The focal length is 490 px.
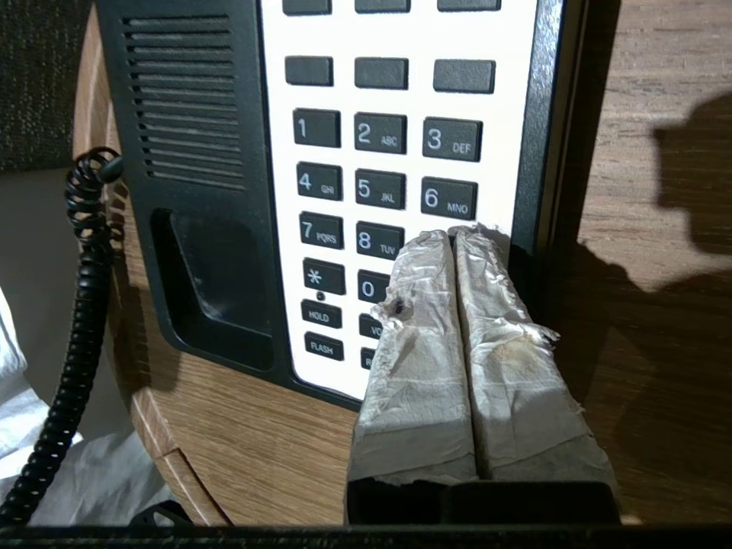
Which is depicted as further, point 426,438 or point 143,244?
point 143,244

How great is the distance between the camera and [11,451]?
0.512 m

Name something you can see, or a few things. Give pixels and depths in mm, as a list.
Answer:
- keys (377, 190): 135 mm

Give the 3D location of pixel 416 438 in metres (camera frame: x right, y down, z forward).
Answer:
(0.008, 0.026, 0.078)

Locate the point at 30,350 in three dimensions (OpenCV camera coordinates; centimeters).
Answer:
(-34.5, 7.8, 53.4)

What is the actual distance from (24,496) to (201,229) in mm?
224

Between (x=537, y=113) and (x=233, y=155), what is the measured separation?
0.310 feet

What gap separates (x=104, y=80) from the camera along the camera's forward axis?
0.237m

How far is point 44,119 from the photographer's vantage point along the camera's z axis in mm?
497

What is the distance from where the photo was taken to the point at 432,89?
118 mm

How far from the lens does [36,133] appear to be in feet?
1.620

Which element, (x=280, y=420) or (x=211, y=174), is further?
(x=280, y=420)

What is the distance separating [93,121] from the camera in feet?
0.793

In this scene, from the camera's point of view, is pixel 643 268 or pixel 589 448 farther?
pixel 643 268

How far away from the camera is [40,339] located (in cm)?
54.2

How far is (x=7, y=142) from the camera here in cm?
47.6

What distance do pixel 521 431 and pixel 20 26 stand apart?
567 mm

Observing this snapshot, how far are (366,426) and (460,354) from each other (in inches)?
0.90
